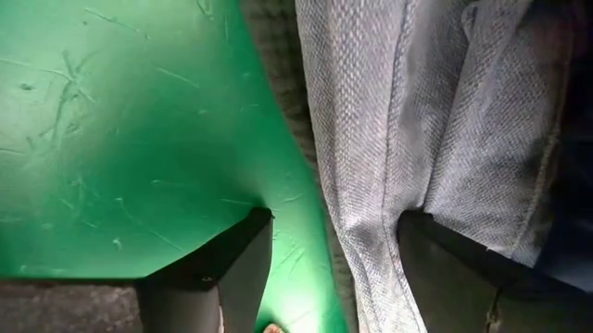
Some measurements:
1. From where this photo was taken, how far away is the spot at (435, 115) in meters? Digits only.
0.092
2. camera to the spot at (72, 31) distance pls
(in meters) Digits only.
0.067
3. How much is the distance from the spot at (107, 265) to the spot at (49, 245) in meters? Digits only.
0.015
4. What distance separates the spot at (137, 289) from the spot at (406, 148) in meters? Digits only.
0.079
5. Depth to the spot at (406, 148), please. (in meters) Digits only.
0.091
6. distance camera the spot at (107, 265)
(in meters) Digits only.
0.086
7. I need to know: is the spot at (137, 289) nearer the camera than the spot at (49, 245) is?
Yep
